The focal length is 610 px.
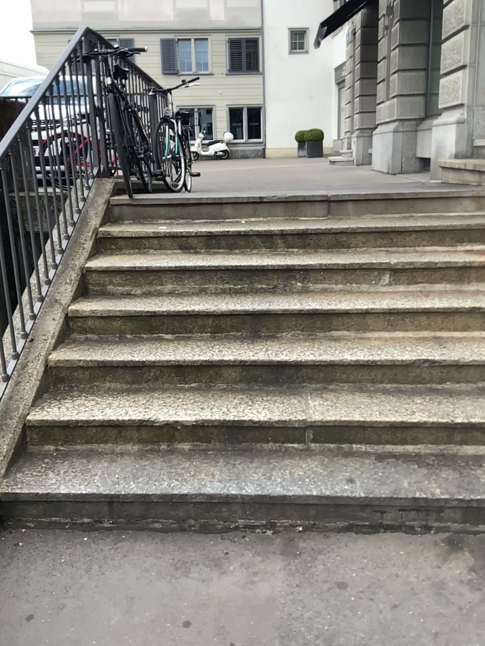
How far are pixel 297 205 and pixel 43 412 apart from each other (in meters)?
2.13

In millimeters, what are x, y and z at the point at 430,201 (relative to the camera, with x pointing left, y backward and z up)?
(-1224, -3952, 787)

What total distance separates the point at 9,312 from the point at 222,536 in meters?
1.52

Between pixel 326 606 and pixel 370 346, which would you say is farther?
pixel 370 346

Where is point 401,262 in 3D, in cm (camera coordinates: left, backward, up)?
(-96, -366, 36)

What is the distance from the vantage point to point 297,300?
3.41m

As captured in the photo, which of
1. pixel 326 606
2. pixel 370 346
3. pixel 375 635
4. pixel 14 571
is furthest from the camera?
pixel 370 346

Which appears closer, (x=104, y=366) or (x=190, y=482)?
(x=190, y=482)

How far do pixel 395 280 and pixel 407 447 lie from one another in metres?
1.15

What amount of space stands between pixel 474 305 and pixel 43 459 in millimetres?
2302

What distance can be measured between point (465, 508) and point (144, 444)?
55.2 inches

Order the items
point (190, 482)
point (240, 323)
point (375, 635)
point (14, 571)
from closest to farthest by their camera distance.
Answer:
point (375, 635)
point (14, 571)
point (190, 482)
point (240, 323)

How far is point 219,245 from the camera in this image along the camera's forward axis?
3912mm

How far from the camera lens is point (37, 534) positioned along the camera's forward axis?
256 centimetres

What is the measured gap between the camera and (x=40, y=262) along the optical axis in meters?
3.48

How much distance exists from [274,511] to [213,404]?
60 centimetres

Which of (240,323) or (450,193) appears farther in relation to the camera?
(450,193)

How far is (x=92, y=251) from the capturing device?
3.99 metres

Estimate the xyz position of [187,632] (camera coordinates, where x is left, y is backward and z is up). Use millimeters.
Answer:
(179, -2054, -1016)

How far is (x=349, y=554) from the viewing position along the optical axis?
2388 millimetres

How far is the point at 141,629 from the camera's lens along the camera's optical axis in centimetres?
207

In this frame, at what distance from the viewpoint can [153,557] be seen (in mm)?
2425

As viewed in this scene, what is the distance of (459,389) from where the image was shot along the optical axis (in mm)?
2913
